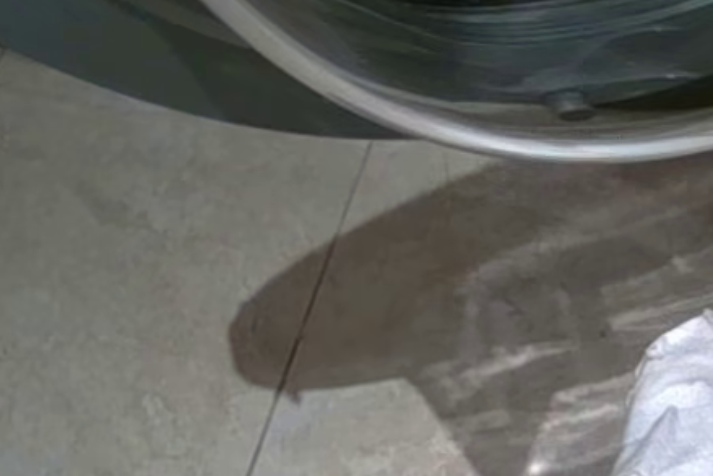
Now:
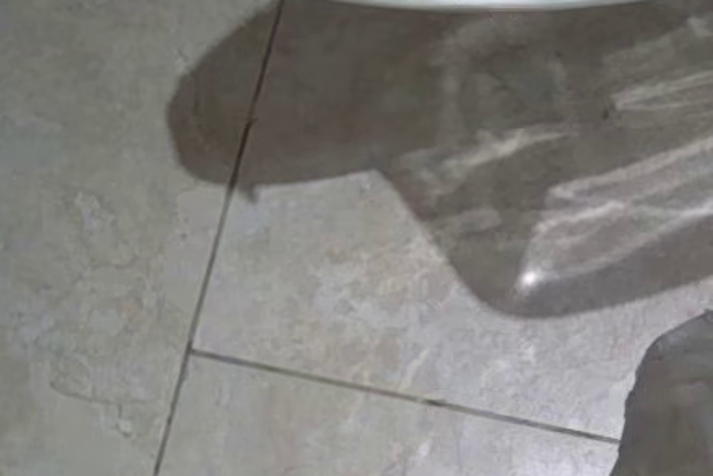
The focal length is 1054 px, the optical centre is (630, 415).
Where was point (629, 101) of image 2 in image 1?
[622, 323]
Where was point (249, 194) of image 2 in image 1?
[294, 396]
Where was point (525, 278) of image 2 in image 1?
[531, 468]
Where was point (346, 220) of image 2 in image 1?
[377, 419]
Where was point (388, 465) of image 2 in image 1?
out of view
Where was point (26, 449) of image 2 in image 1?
out of view
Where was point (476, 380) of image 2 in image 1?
out of view
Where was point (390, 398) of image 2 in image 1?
out of view
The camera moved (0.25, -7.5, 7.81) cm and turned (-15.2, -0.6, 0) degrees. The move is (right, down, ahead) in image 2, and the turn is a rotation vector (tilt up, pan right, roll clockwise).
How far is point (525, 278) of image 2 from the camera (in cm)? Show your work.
Same point in image 1: (531, 468)
Lens distortion: small
With the camera's turn undone = (531, 468) rotated by (15.2, 0.6, 0) degrees = (540, 185)
Parallax in y = 185 - 278 = -93 px
Pixels from centre = 185 - 415 = -230 px
Depth = (focal length * move down - pixels from centre * move ahead) / parallax = (1054 * (-7.5) - (-230) * 7.81) / (-93) = (-7905 - (-1796.3)) / (-93) = -6108.7 / (-93) = 65.7 cm
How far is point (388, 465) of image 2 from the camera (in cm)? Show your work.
Same point in image 1: out of view, so can't triangulate
Depth by eye: about 65.0 cm
